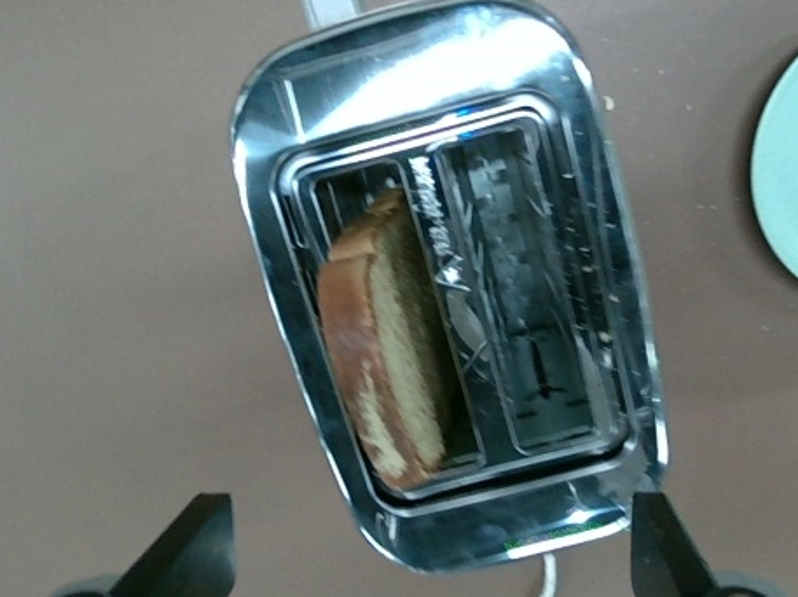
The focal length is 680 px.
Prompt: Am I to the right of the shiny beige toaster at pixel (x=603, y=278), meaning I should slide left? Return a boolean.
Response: false

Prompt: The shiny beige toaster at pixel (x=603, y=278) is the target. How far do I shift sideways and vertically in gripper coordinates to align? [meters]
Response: right by 0.062, then up by 0.041

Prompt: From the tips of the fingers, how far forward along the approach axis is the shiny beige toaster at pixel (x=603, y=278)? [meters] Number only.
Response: 0.118

